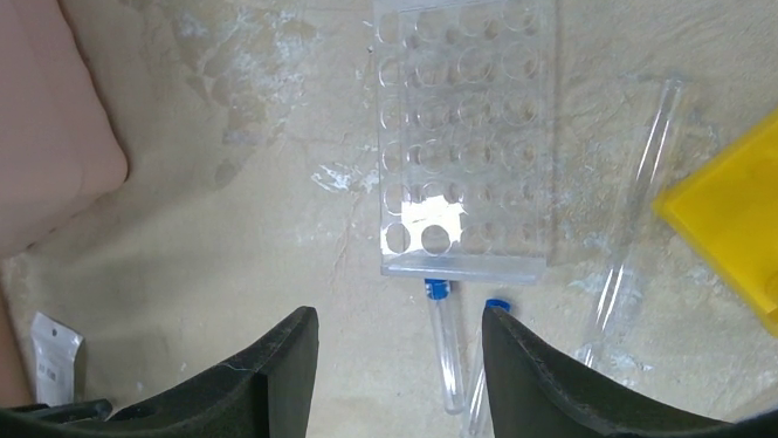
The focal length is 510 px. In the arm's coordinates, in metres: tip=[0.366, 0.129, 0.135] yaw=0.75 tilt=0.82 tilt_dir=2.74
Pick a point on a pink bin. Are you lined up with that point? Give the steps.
Pink bin: at (11, 156)
Where the gripper would land, going straight down: (498, 258)
Offset right in the picture ≈ -0.233 m
Offset up in the picture ≈ 0.052 m
Picture right, in the arm's axes = (cos(yaw), sin(yaw)) = (cos(0.75), sin(0.75)) = (0.732, 0.682)
Picture up, in the arm's axes = (-sin(yaw), cos(yaw)) = (-0.682, 0.732)
Move = offset right * picture right + offset up * picture up = -0.233 * (0.732, 0.682) + 0.052 * (-0.682, 0.732) = (-0.206, -0.121) m
New position = tip + move = (0.366, 0.129) + (-0.206, -0.121) = (0.160, 0.008) m
Length of the move = sqrt((-0.206)^2 + (-0.121)^2) = 0.239 m
Lined up (within 0.02 m)? 0.239 >= 0.02, so no
